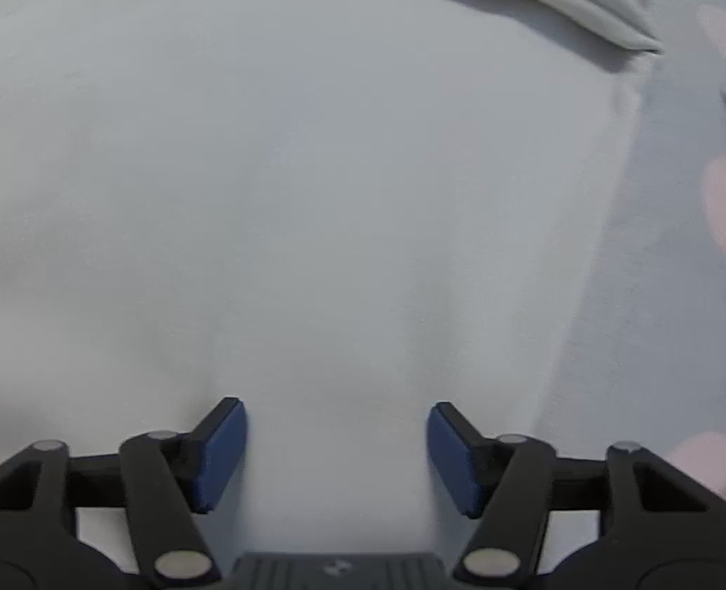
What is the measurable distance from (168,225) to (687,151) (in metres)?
0.257

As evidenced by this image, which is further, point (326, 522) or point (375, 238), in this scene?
point (375, 238)

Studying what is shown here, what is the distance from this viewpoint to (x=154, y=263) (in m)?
0.186

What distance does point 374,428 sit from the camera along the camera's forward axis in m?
0.177

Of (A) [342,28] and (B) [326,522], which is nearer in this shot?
(B) [326,522]

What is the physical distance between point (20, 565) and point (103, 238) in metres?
0.160

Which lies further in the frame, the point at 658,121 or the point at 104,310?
the point at 658,121

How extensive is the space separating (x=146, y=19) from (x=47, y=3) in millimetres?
66

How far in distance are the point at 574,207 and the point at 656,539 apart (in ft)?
0.588

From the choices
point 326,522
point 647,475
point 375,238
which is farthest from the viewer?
point 375,238

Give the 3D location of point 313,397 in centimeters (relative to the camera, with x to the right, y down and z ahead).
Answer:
(-1.7, 3.5, 17.8)

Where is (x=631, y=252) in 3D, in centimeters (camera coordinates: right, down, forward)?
(11.9, -1.8, 21.1)

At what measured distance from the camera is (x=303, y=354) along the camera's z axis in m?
0.183

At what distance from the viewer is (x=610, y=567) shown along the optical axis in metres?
0.054

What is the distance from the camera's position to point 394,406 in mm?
180

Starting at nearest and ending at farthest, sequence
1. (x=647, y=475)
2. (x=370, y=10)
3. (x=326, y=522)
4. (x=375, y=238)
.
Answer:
(x=647, y=475) → (x=326, y=522) → (x=375, y=238) → (x=370, y=10)

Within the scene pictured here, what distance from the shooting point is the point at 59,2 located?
0.215 meters

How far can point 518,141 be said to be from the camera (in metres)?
0.219

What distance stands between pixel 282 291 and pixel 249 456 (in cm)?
6.0

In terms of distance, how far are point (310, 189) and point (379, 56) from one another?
7.7 cm

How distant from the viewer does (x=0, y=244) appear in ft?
0.585

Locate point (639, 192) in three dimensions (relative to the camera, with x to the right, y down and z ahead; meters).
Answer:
(0.132, -0.048, 0.221)

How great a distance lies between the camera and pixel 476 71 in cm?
22.7
